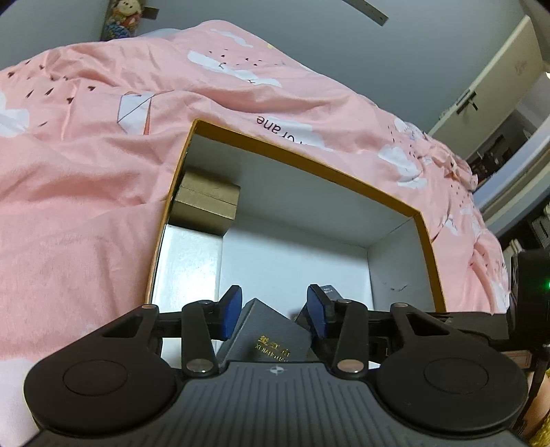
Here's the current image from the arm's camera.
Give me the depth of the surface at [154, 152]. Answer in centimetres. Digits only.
26.1
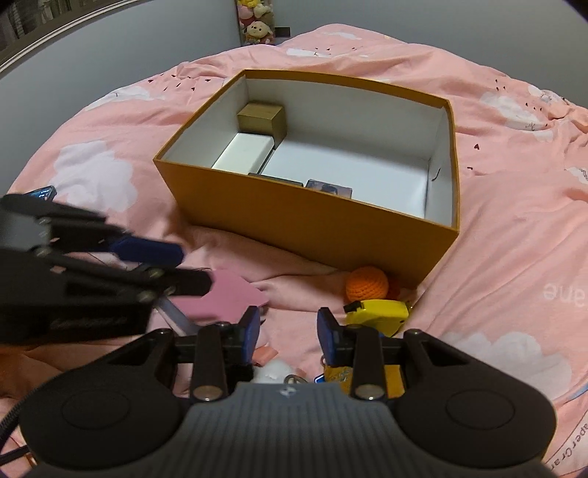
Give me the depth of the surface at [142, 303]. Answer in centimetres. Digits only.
10.3
